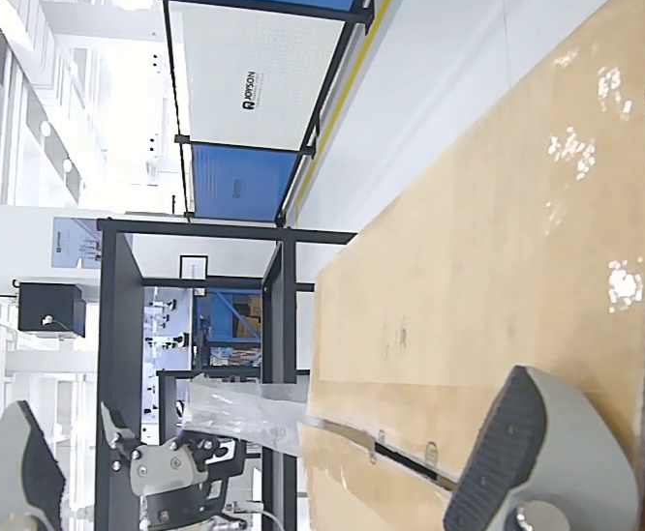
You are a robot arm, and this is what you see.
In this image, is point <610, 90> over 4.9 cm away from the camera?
Yes

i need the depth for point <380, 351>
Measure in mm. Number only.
216

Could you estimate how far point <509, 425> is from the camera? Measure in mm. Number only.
90

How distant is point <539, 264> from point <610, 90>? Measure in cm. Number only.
4

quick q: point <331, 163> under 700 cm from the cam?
Yes

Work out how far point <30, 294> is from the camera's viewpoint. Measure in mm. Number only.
3615

